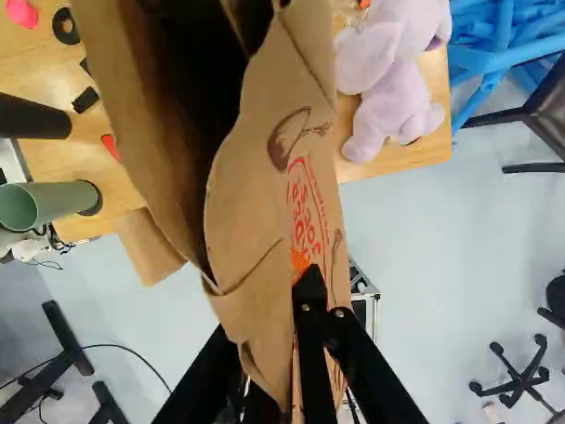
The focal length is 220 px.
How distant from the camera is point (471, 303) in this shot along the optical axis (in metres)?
1.445

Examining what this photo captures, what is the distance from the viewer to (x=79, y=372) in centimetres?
153.3

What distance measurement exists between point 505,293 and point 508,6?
1649 millimetres

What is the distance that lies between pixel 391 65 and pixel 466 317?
183.1cm

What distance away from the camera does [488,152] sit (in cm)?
123.9

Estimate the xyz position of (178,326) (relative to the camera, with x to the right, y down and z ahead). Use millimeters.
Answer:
(-689, 767, 1466)

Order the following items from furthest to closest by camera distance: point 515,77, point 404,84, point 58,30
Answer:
point 515,77, point 58,30, point 404,84

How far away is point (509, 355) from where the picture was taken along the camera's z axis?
1551 mm

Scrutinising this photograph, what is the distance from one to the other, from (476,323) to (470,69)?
5.321 feet

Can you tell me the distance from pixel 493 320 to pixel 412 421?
2.143 meters

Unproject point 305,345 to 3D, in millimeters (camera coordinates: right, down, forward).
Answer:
(11, 64, 104)

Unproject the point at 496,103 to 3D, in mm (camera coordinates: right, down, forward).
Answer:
(1189, -602, 1185)

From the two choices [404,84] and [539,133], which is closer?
[404,84]

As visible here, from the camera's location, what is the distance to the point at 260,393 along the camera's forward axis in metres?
0.085

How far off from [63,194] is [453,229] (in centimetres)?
174.9

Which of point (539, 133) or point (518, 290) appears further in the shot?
point (518, 290)

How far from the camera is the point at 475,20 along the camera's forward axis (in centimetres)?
94.2

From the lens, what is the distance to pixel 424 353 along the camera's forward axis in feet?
5.005

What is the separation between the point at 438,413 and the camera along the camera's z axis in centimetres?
165.5

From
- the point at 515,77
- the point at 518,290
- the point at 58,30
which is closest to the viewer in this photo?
the point at 58,30

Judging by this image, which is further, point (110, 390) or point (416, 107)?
point (110, 390)

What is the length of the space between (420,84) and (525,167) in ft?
4.166

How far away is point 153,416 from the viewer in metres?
1.628
